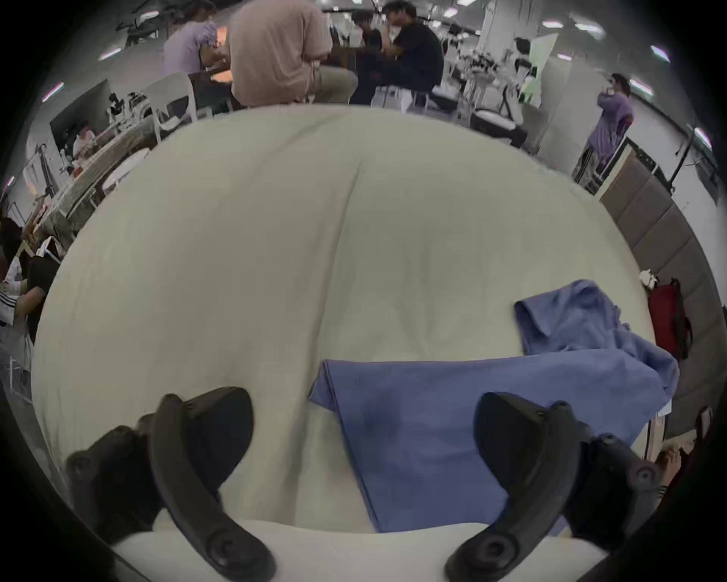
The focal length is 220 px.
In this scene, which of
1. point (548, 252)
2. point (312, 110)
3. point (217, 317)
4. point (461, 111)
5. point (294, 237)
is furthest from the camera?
point (461, 111)

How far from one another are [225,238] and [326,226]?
0.122 metres

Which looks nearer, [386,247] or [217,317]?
[217,317]

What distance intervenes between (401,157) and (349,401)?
389mm

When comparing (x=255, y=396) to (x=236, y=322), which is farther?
(x=236, y=322)

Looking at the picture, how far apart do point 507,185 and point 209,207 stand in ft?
1.785

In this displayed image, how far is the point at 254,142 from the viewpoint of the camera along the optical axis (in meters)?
0.350

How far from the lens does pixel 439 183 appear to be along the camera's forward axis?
1.010ft

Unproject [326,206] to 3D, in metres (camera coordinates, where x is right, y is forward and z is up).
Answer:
(-0.046, 0.250, 0.105)

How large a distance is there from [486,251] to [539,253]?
117mm

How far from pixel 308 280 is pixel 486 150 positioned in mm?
601

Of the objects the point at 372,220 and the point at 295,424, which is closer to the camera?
the point at 295,424

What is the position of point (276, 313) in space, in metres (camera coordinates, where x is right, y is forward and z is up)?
(-0.076, 0.177, -0.019)

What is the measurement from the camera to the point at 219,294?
0.180 metres

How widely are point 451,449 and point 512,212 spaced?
36.5 centimetres

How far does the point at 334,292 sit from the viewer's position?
0.632 ft

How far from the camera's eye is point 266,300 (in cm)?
18.2

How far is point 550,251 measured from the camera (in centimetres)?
26.7

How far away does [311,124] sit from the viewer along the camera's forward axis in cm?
40.4

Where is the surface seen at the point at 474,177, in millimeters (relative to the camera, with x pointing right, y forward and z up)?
(211, 341, 217)

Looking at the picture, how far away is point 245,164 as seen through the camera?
0.300 meters

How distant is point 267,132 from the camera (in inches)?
14.93

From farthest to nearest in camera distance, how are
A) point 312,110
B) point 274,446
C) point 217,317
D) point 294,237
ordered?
1. point 312,110
2. point 294,237
3. point 217,317
4. point 274,446
